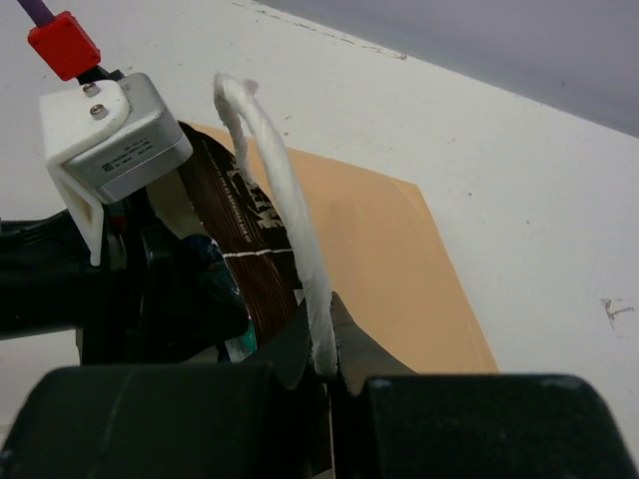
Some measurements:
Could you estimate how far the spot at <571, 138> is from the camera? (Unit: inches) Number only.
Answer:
20
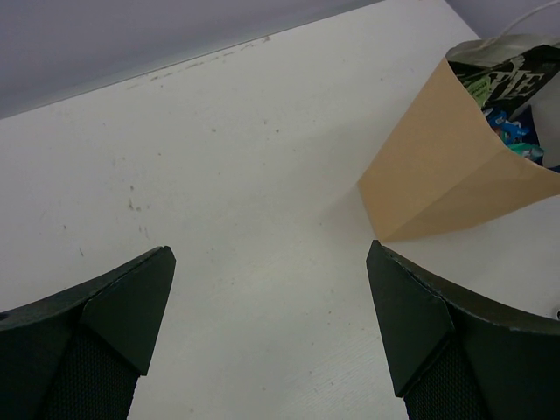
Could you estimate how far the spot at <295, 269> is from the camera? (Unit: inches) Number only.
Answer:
20
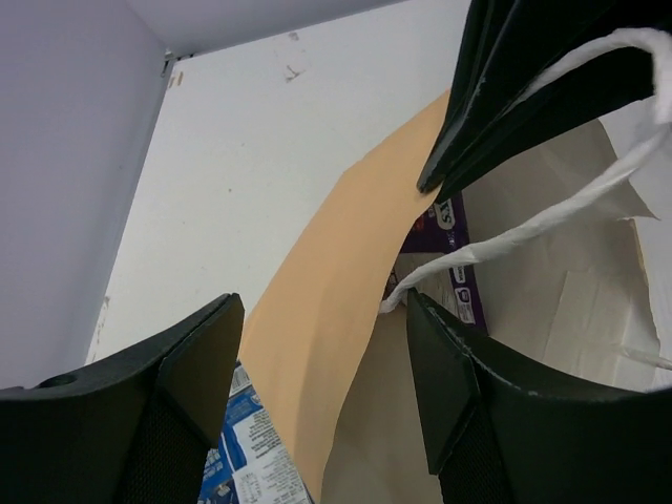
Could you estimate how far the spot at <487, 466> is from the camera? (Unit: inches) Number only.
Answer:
3
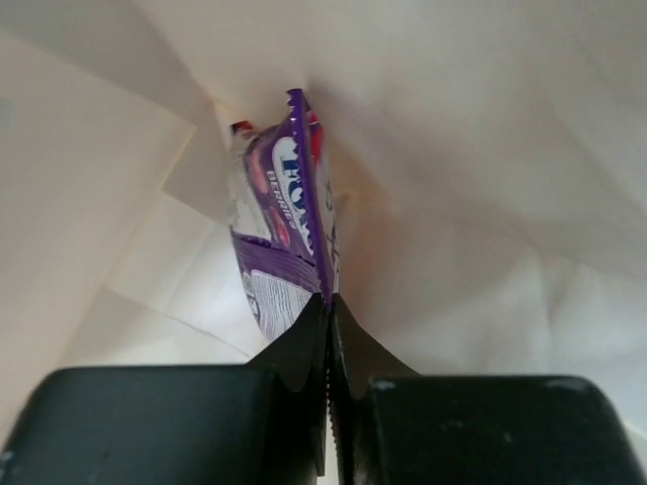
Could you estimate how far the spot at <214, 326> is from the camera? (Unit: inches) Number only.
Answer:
12
